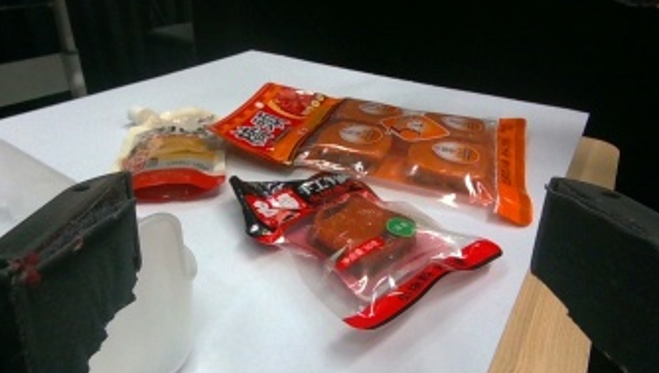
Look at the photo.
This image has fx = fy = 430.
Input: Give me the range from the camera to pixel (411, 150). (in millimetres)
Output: about 355 mm
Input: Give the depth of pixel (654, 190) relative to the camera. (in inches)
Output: about 38.6 in
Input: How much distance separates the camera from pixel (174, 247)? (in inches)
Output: about 5.9 in
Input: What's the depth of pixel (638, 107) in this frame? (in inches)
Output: about 36.2 in
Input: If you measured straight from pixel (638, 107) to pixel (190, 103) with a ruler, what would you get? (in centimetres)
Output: about 90.4 cm
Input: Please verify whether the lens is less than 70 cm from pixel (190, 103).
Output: yes
